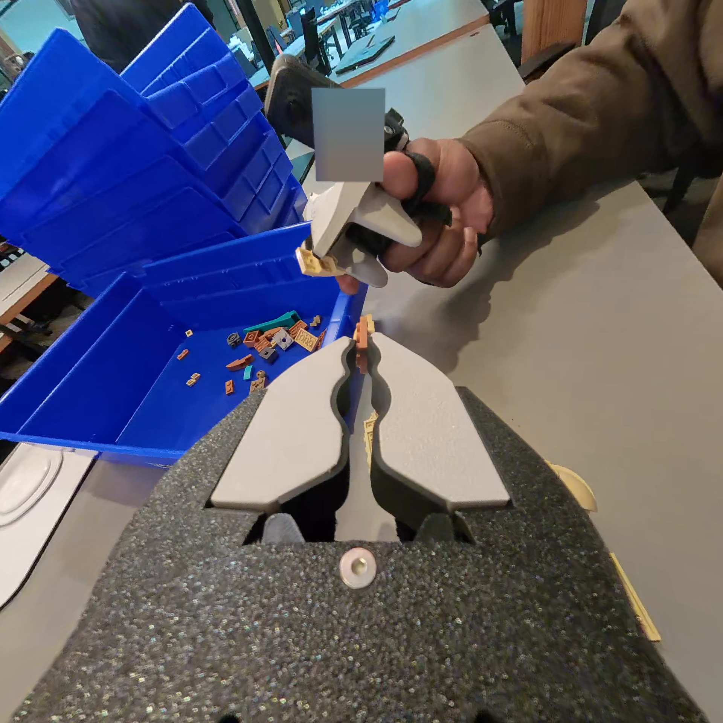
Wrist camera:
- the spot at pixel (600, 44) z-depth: 263 mm
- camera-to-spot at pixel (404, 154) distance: 183 mm
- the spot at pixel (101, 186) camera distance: 301 mm
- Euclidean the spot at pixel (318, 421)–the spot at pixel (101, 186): 380 mm
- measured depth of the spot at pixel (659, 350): 204 mm
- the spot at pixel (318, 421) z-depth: 83 mm
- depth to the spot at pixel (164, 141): 265 mm
